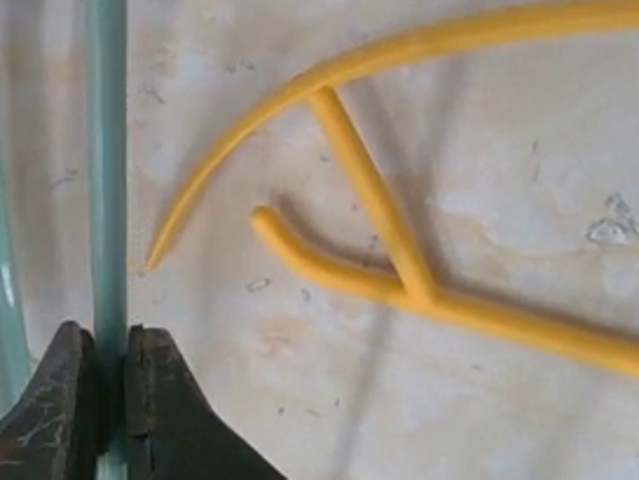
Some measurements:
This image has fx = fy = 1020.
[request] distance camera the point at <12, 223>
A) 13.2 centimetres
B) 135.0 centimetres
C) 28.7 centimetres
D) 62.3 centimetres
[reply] C)
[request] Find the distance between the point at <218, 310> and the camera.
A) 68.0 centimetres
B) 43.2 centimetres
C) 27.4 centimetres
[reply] C)
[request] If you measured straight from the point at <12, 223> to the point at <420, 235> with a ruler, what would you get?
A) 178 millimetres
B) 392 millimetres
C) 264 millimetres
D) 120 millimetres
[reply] D)
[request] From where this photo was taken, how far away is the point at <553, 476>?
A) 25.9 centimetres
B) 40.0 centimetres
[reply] A)
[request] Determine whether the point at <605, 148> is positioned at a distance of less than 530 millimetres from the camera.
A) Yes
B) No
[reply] A)
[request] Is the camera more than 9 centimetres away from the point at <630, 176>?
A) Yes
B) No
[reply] A)
